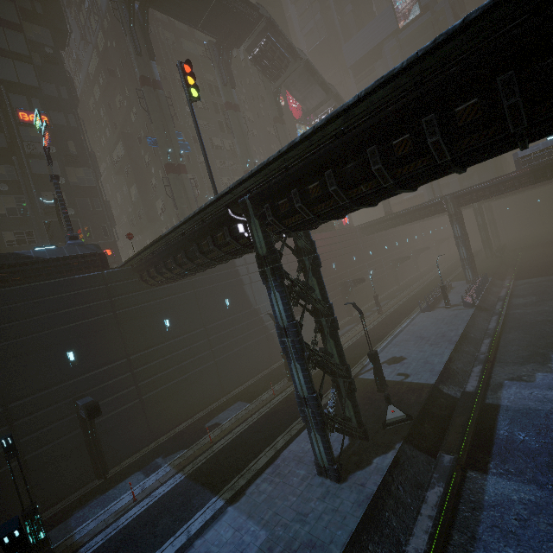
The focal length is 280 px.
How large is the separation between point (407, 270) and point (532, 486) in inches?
1979

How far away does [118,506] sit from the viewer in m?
13.3

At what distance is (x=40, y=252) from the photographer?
1688 centimetres

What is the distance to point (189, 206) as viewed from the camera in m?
29.0

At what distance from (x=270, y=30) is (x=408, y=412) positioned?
43763 millimetres

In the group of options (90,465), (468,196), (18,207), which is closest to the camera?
(90,465)

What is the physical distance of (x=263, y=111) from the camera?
4853cm

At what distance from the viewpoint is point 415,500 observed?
10398 mm

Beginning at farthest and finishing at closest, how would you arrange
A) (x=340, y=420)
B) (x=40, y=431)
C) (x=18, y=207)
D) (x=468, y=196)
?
(x=468, y=196), (x=18, y=207), (x=40, y=431), (x=340, y=420)

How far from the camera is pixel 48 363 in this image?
620 inches

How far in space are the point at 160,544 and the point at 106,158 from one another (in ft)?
163

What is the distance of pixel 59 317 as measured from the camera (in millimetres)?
16266

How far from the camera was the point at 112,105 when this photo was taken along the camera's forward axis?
40.9 metres

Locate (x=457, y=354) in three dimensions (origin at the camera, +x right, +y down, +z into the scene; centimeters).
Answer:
(1277, 551, 1950)

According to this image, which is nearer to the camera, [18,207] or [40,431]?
[40,431]

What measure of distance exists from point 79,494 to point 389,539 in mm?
16005

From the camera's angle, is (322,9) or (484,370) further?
(322,9)

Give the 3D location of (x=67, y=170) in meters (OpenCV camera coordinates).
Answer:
(-21.04, -10.67, 27.88)

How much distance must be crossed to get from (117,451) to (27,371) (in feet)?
23.4

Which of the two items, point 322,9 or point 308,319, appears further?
point 322,9

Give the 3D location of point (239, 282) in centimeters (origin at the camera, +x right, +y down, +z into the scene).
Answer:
(-344, 53, 2592)

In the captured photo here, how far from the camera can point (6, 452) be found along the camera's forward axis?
10758mm

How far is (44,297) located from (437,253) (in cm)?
7845
